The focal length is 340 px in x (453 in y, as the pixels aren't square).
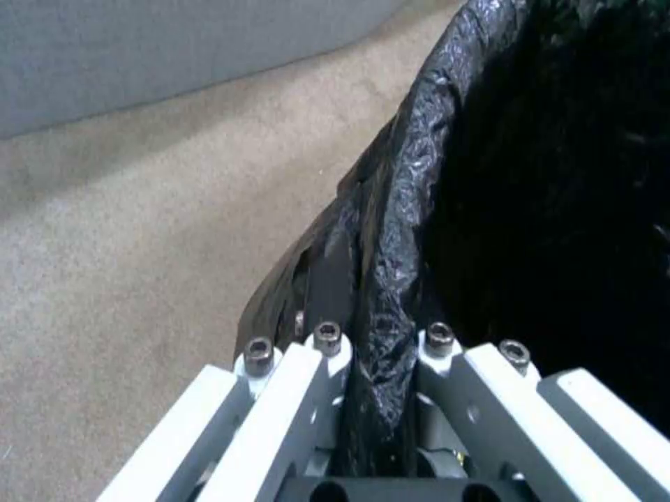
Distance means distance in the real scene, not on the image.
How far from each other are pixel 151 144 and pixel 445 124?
1.580ft

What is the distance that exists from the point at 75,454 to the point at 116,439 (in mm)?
36

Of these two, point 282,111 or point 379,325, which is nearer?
point 379,325

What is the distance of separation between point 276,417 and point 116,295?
0.413m

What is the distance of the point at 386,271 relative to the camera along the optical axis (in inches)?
4.08

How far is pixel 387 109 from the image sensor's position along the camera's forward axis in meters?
0.649

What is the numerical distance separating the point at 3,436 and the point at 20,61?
30.4 centimetres

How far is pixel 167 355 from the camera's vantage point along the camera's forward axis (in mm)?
392

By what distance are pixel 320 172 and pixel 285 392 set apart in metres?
0.489

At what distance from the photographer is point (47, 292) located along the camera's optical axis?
0.381 m

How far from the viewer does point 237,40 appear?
20.36 inches

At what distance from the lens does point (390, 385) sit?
93mm

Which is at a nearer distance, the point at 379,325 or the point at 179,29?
the point at 379,325

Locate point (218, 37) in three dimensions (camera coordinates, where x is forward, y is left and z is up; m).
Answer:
(0.494, 0.173, 0.238)

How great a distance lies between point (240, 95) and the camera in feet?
1.847

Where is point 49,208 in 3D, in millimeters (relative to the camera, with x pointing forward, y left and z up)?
(415, 354, 42)

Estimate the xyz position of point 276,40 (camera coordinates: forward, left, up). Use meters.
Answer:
(0.561, 0.100, 0.266)

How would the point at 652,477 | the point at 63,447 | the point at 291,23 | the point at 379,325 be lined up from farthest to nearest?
the point at 291,23
the point at 63,447
the point at 379,325
the point at 652,477

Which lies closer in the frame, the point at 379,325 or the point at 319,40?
the point at 379,325

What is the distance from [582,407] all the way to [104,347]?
44.1 centimetres

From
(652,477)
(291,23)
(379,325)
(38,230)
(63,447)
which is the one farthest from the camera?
(291,23)

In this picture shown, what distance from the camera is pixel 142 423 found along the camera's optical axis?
1.186 feet

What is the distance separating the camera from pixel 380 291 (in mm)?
102
